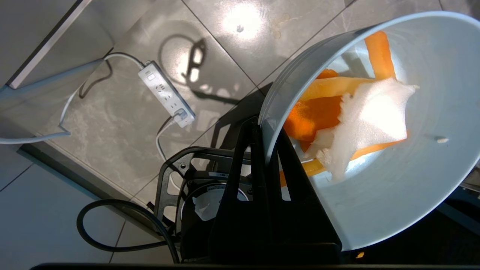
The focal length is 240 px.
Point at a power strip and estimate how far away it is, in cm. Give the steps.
Position in the image: (152, 76)
Edges: (145, 67), (190, 123)
Apparent span = sqrt((190 - 145)^2 + (123 - 67)^2) = 72 px
Physical span ≈ 21.0 cm
Depth = focal length * physical span / apparent span = 240 * 21.0 / 72 = 70.0 cm
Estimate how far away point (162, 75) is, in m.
0.73
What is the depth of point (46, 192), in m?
0.67
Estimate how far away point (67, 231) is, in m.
0.64
